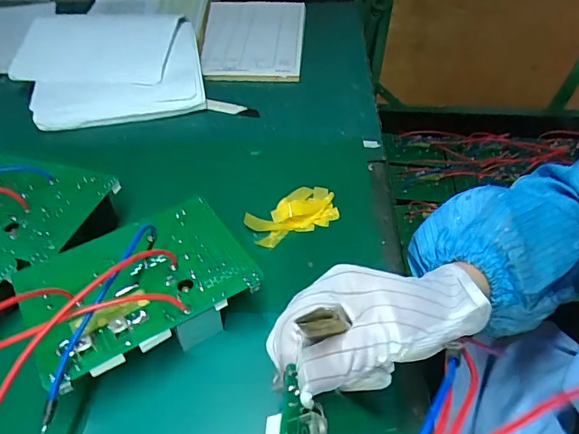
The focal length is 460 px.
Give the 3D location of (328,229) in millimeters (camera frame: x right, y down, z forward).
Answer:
(39, 13, 455)

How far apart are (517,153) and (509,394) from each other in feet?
2.548

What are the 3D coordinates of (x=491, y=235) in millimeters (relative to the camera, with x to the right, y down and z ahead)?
(133, 12, 303)

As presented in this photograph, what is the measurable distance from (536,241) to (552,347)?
14.8 centimetres

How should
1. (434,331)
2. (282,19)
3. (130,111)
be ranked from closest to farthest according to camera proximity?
(434,331) < (130,111) < (282,19)

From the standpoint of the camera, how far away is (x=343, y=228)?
457 mm

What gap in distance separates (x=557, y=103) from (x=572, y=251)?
0.864m

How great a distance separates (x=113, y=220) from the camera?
45.5 centimetres

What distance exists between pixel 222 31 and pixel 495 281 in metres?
0.800

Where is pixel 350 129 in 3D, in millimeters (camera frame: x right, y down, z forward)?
(77, -110, 576)

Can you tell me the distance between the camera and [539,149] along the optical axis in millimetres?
1033

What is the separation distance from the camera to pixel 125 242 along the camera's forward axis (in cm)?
36.7

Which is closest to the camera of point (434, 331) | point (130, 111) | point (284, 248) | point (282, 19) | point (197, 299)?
point (434, 331)

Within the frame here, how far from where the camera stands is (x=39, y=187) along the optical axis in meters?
0.415

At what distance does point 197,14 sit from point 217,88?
322 mm

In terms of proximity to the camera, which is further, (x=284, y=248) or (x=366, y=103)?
(x=366, y=103)

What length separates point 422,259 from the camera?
34.5 centimetres

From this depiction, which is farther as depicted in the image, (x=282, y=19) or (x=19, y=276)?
(x=282, y=19)

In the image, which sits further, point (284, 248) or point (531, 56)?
point (531, 56)

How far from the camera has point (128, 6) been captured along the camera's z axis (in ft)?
2.981

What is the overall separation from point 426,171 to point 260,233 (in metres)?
0.651

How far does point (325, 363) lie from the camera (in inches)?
8.80

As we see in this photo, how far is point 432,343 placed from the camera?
0.248m
